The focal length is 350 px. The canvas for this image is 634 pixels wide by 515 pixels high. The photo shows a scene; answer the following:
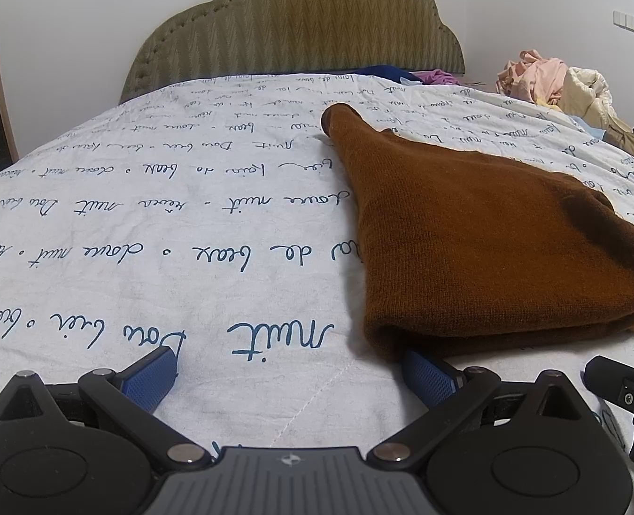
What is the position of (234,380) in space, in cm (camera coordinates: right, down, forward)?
(-3.2, 4.9, 13.1)

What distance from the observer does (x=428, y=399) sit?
0.114 meters

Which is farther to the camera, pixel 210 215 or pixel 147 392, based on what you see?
pixel 210 215

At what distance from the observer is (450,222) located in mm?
167

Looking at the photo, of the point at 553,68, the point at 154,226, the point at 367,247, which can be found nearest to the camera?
the point at 367,247

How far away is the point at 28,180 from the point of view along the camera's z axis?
271mm

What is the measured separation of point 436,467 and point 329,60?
167.0 centimetres

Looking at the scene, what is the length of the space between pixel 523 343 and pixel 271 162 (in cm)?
26.5

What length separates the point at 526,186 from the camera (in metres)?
0.197

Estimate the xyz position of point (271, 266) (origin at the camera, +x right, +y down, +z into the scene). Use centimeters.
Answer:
(-2.5, 0.5, 19.5)

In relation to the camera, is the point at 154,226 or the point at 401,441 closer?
the point at 401,441

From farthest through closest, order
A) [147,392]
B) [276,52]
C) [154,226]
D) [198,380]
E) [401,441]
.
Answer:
[276,52] > [154,226] > [198,380] > [147,392] > [401,441]

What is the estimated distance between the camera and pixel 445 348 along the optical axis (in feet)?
0.469

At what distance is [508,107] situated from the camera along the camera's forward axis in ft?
2.059

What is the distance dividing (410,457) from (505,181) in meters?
0.197

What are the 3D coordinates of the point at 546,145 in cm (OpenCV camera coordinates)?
(36.4, -17.5, 44.8)

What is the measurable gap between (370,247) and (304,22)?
1.476 meters

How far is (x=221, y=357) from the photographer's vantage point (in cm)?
14.0

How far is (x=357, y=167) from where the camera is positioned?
9.32 inches

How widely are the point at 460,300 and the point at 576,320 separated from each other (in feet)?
0.227

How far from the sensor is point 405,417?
0.119 m

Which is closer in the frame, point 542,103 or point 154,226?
point 154,226

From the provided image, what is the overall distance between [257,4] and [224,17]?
0.154 metres
